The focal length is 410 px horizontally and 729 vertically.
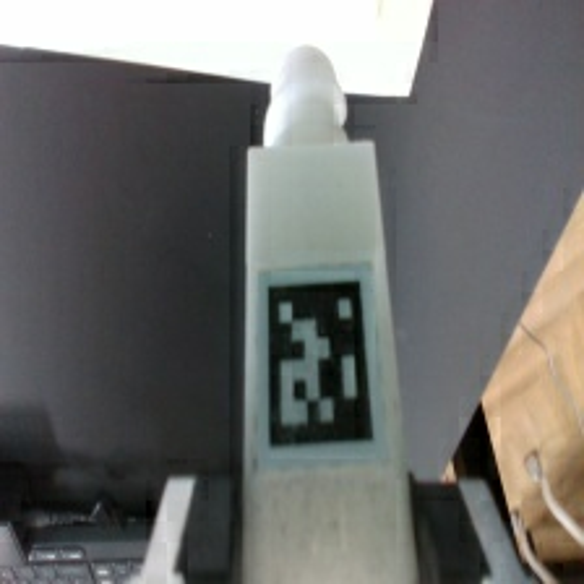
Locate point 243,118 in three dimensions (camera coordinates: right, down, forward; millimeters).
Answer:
(-30, -53, 231)

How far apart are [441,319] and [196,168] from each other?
0.198 m

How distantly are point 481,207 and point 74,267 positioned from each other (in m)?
0.268

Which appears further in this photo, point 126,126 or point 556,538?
point 556,538

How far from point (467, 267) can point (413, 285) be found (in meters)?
0.040

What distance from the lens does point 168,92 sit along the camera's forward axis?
22.1 centimetres

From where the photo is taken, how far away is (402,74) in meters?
0.194

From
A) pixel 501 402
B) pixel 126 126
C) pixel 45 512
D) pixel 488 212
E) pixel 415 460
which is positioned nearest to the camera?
pixel 126 126

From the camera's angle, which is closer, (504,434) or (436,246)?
(436,246)

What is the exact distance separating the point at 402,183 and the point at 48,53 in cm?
20.1

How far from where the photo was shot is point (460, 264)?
29.7cm

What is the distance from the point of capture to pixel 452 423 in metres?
0.393

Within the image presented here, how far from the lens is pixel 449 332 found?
330 mm

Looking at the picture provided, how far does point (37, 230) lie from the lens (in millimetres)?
252

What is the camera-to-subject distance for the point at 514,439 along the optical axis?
1.970 meters

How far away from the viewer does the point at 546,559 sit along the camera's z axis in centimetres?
262.5

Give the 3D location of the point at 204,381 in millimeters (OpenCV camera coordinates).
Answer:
(-74, 43, 331)

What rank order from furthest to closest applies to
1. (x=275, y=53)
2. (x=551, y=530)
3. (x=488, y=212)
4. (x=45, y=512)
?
1. (x=551, y=530)
2. (x=45, y=512)
3. (x=488, y=212)
4. (x=275, y=53)

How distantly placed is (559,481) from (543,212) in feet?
7.776

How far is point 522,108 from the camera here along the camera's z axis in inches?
9.62

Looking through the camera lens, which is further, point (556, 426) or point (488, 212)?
point (556, 426)

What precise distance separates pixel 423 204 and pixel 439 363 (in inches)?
4.31

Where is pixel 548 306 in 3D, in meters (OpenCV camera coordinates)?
(0.974, 0.041, 1.595)
